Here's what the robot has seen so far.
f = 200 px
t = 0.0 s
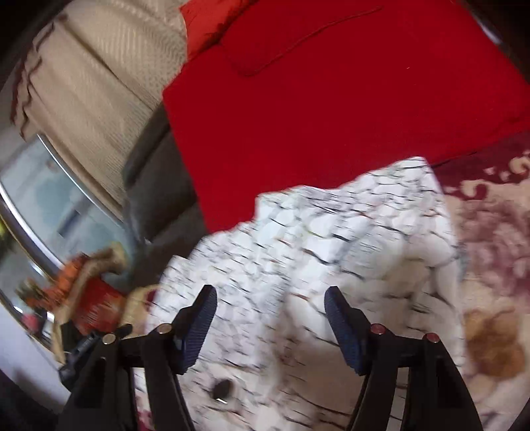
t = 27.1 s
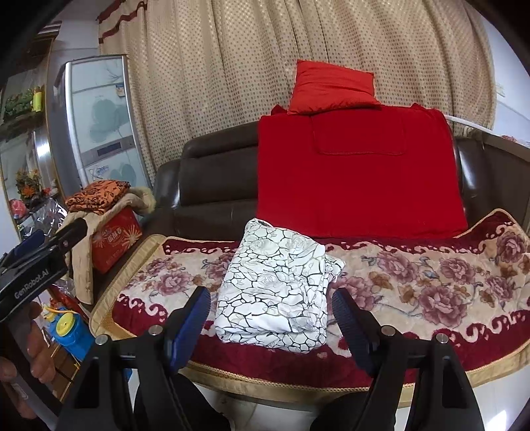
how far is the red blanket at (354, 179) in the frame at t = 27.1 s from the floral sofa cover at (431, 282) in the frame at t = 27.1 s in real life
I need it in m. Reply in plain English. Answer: 0.422 meters
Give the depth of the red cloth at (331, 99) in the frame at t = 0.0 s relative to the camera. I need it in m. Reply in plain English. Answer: About 0.228 meters.
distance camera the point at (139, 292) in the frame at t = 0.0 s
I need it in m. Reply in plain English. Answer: Looks like 0.660 meters.
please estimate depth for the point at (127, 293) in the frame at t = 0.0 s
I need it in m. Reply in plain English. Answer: Depth: 0.694 meters.
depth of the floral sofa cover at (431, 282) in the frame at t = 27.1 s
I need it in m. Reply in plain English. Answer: Approximately 0.388 meters.
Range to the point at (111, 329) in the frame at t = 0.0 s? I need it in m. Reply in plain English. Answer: Around 0.561 meters.
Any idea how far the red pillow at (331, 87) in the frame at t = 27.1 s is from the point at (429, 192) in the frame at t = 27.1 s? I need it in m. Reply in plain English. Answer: Straight line: 0.567 meters.
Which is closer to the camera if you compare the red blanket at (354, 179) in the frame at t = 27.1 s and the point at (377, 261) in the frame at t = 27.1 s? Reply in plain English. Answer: The point at (377, 261) in the frame at t = 27.1 s, by the look of it.
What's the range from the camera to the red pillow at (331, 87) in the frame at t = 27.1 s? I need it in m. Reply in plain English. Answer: 0.664 meters from the camera.
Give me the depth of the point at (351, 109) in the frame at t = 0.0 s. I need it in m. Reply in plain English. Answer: The camera is 0.222 meters from the point at (351, 109) in the frame at t = 0.0 s.
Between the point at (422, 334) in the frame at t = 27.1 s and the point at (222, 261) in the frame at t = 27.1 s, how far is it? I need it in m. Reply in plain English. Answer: Roughly 0.598 meters.
